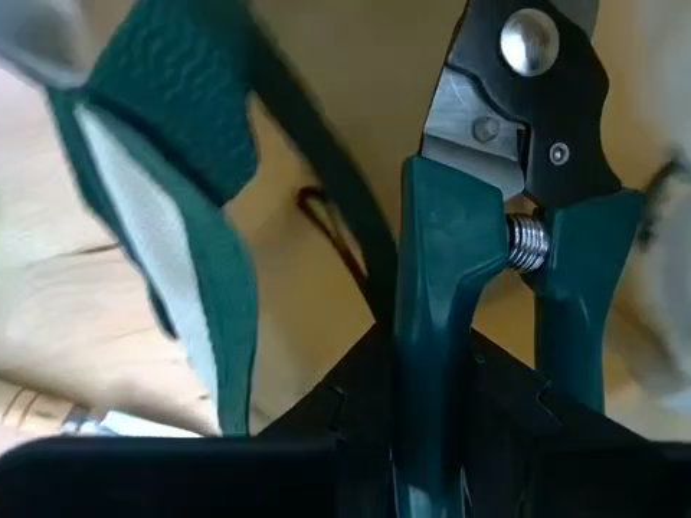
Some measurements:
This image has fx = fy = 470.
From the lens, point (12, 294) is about 9 in away.
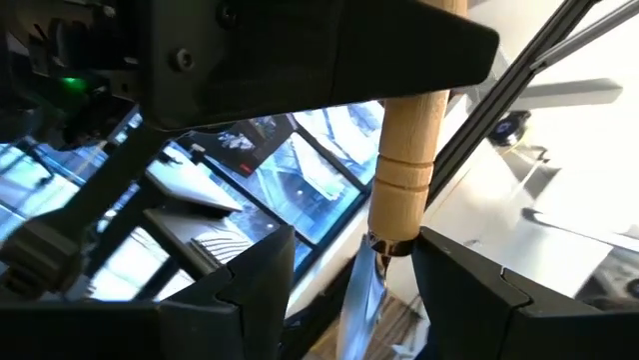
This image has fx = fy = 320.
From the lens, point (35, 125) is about 3 in away.
